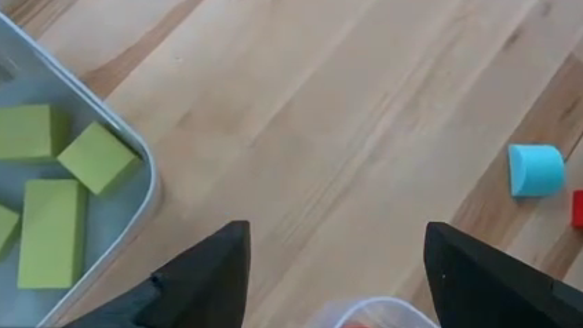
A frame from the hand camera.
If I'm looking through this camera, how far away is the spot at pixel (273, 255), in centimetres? 27.7 centimetres
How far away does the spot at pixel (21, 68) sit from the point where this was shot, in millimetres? 272 millimetres
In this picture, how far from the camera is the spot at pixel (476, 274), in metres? 0.082 metres
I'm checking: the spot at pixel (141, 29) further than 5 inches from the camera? yes
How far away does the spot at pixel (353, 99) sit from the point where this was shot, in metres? 0.300 metres
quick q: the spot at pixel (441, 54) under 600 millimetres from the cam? yes
